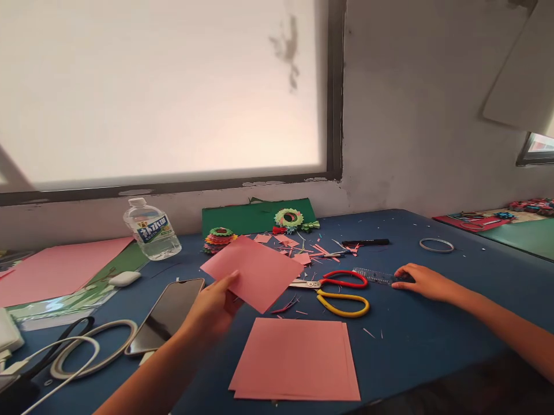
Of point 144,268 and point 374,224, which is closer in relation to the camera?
point 144,268

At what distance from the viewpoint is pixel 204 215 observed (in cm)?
72.1

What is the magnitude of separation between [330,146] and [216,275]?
2.190 ft

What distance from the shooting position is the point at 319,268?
17.79 inches

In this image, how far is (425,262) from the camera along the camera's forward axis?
427mm

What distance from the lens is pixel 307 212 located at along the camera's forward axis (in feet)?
2.300

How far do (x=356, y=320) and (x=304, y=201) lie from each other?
1.732 feet

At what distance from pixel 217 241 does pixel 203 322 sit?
12.74 inches

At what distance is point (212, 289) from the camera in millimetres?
289

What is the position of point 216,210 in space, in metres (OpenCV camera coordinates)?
(-0.216, 0.014, 0.727)

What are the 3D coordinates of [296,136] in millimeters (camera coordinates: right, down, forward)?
(71, -337, 659)

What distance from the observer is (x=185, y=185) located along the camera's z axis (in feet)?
2.340

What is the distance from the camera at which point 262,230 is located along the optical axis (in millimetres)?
683

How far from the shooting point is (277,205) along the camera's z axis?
2.385 ft

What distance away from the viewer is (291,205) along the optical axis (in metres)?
0.724

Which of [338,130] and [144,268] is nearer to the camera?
[144,268]

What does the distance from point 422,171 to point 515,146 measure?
56.1 centimetres

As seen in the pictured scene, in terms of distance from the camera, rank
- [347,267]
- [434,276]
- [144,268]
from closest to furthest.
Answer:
[434,276], [347,267], [144,268]

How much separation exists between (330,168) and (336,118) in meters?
0.234

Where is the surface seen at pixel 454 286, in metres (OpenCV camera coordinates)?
(0.299, 0.179, 0.276)

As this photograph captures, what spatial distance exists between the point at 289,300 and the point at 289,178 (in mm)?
530

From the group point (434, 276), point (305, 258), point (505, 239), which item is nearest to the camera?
point (434, 276)

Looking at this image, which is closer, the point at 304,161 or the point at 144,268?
the point at 144,268
